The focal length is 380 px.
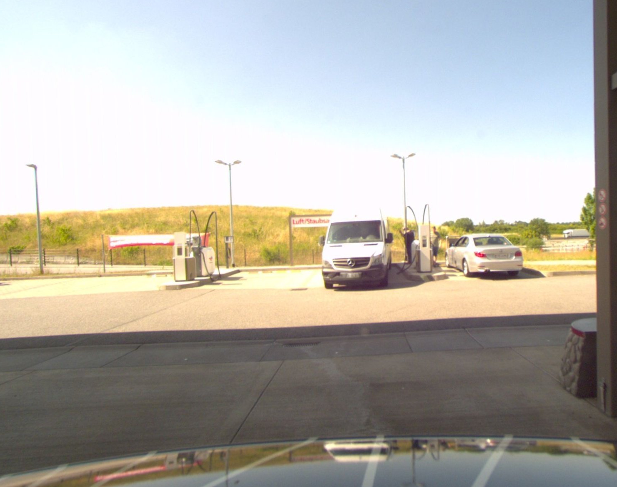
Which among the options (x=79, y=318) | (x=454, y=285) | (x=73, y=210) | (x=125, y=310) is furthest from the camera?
(x=73, y=210)

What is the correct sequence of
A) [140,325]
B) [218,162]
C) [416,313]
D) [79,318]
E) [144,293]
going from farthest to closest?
[218,162] > [144,293] > [79,318] > [140,325] > [416,313]

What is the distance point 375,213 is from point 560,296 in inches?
239

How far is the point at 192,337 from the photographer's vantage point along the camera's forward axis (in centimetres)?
724

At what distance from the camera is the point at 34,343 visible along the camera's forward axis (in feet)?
25.0

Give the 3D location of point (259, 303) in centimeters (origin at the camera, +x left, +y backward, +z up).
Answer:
(121, -1060, -162)

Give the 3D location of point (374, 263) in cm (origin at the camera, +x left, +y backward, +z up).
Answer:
(-200, -1100, -61)

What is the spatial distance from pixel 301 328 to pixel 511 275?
8.52 meters

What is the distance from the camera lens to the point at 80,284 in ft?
57.5

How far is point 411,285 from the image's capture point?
12020 millimetres

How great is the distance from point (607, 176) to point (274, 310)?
25.7ft

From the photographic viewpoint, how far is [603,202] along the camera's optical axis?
2.55 m

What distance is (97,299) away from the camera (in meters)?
12.9

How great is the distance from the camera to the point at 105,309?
10795 millimetres

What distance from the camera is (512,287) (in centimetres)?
1025

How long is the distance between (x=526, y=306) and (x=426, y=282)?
438 centimetres

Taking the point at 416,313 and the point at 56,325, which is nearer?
the point at 416,313

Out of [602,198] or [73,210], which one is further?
[73,210]

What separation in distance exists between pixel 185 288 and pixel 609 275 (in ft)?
40.2

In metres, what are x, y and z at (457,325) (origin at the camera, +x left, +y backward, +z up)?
(-2.68, -6.41, -1.48)

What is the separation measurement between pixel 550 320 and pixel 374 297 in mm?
4736

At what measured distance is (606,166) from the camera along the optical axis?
8.33ft

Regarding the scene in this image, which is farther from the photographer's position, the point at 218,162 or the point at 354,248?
the point at 218,162
